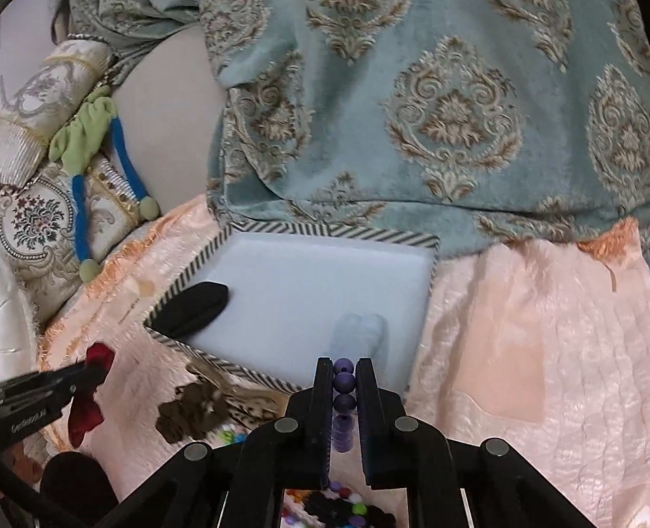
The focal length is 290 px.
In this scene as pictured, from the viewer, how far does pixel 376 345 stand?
239 mm

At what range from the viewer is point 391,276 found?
34.8 centimetres

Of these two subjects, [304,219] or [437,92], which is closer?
[437,92]

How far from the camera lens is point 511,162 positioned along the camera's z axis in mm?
337

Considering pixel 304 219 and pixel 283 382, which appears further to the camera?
pixel 304 219

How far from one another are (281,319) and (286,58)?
446 millimetres

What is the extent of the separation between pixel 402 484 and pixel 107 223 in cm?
90.2

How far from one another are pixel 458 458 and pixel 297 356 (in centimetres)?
24.3

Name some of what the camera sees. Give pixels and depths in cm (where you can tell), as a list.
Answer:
- teal patterned blanket (430,99): 36.2 cm
- brown scrunchie (193,415): 23.0 cm
- purple bead bracelet (343,384)
- leopard-print bow (250,405): 22.8 cm

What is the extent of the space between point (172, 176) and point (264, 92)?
16.44 inches

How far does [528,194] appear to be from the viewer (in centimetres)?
33.9

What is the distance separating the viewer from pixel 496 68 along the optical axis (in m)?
0.29

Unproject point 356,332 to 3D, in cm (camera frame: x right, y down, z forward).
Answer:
(2.8, 6.1, 25.5)

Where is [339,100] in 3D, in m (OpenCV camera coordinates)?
(0.021, -0.262, 0.416)

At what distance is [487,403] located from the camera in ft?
0.66

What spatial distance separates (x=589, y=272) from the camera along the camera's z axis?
0.26 meters

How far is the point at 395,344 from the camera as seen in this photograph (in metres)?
0.27

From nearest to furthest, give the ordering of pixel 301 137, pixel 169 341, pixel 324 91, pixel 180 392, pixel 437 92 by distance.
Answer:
pixel 180 392 → pixel 169 341 → pixel 437 92 → pixel 324 91 → pixel 301 137
